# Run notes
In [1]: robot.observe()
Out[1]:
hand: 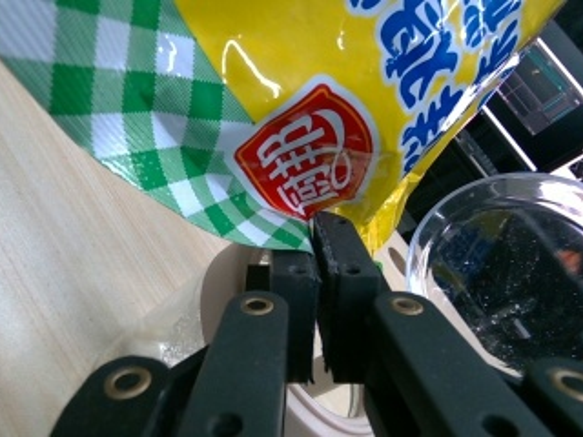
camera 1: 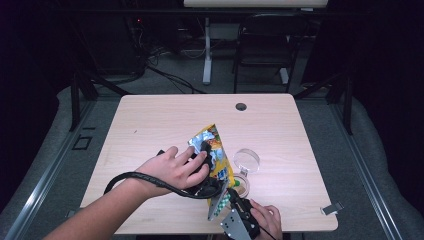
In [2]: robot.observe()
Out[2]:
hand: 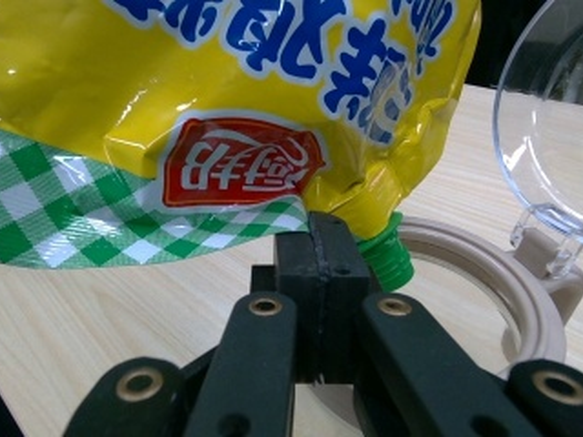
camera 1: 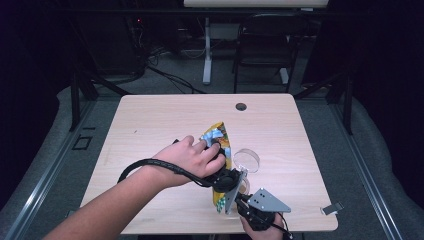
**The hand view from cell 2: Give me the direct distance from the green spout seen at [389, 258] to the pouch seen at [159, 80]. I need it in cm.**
8.2 cm

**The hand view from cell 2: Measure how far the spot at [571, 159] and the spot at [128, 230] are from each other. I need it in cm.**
13.7 cm

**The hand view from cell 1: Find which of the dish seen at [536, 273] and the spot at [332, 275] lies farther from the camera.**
the dish seen at [536, 273]

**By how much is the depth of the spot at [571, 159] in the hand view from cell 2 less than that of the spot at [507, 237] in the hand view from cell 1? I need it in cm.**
3.8 cm

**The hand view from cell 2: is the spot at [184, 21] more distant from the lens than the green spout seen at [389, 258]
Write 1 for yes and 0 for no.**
0

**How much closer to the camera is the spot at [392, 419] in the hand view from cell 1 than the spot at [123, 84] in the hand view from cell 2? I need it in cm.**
3.0 cm

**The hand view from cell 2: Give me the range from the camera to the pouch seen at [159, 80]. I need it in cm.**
10.0 cm

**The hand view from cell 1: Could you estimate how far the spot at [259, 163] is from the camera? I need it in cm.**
10.1 cm

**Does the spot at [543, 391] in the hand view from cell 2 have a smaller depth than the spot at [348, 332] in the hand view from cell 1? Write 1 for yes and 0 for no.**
1

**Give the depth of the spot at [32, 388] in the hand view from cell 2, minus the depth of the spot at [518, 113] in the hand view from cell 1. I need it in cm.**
-142.0 cm

